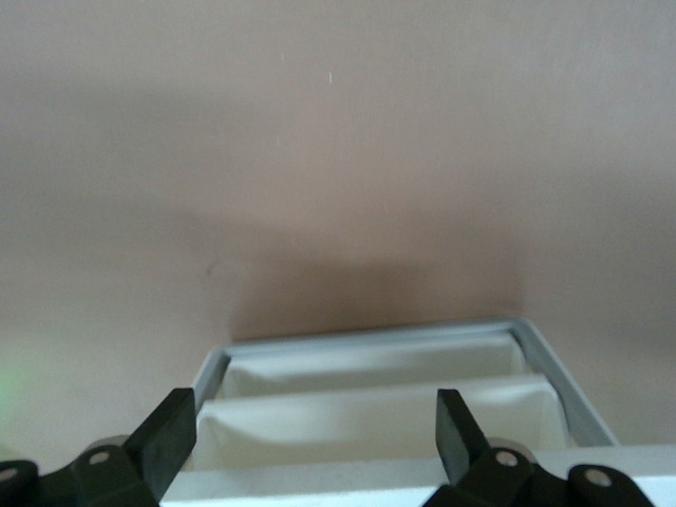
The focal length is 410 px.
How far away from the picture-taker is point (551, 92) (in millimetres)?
282

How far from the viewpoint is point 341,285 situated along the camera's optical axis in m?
0.354

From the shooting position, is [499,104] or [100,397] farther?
[100,397]

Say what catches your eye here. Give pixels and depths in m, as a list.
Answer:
- open drawer (370,423): 0.295 m

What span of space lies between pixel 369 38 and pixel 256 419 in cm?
28.0

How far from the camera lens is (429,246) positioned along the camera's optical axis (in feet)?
1.097

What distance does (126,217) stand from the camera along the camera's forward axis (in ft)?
1.109

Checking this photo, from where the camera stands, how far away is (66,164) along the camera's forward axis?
0.322m

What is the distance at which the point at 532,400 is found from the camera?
0.281 metres

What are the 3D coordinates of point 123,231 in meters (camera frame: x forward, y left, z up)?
(0.344, 0.184, 0.022)

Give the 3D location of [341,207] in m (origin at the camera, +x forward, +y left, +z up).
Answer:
(0.325, 0.000, 0.040)

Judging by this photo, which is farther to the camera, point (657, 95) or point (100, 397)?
point (100, 397)

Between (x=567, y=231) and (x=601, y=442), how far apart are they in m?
0.158

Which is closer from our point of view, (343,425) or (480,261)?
(343,425)

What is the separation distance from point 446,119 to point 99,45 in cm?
25.0

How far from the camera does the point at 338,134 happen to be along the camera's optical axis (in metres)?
0.302

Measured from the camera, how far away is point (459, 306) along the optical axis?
0.356m

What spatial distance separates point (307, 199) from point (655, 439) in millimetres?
419
